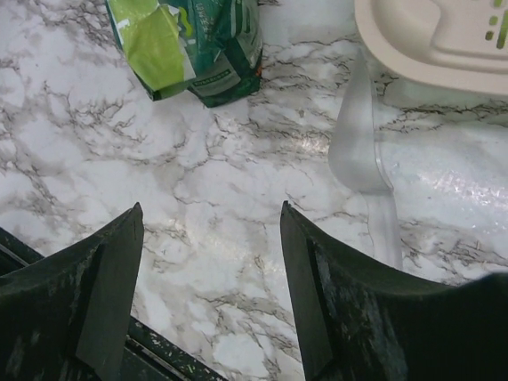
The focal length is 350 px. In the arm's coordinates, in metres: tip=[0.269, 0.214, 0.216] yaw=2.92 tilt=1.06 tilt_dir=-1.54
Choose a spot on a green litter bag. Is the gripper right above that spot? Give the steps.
Green litter bag: pixel (182, 9)
Where the gripper would land: (305, 216)
Error right in the picture: about -0.059 m
Error up in the picture: about 0.154 m
Picture right, in the arm's axes = (cos(yaw), sin(yaw)) = (cos(2.92), sin(2.92)) = (-0.976, 0.220)
Picture up, in the arm's axes = (-sin(yaw), cos(yaw)) = (-0.220, -0.976)
Move = error right * picture right + error up * picture up = -0.059 * (-0.976, 0.220) + 0.154 * (-0.220, -0.976) = (0.024, -0.163) m
Goal = tip + move = (0.269, 0.214) + (0.024, -0.163) = (0.293, 0.051) m
Length of the move = sqrt(0.024^2 + (-0.163)^2) = 0.165 m
Lined up (within 0.02 m)? 0.165 >= 0.02, so no
